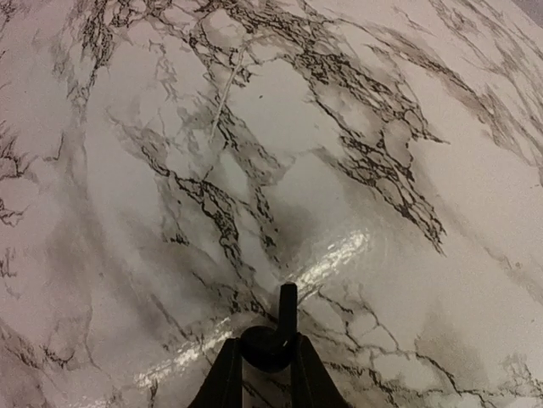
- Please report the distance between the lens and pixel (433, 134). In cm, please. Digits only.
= 13.1
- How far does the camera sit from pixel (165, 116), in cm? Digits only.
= 13.2
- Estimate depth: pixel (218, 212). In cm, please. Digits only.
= 11.8
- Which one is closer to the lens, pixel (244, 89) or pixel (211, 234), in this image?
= pixel (211, 234)
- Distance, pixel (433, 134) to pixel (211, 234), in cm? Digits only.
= 11.9
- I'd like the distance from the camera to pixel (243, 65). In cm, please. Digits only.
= 14.1
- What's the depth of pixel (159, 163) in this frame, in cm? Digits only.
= 12.4
